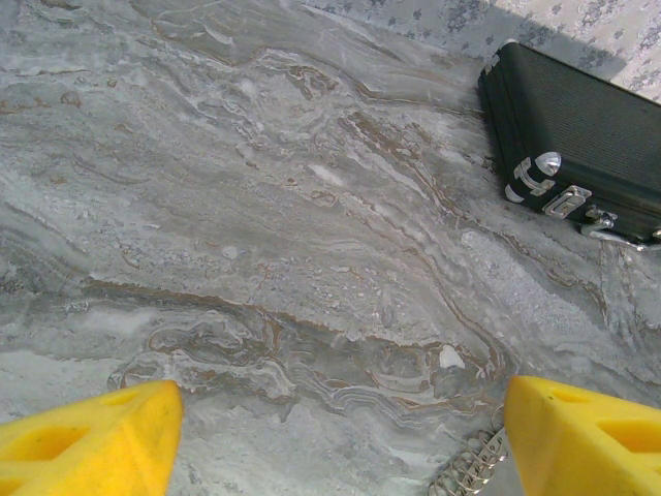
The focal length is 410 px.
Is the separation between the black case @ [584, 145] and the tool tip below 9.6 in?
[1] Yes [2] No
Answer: 2
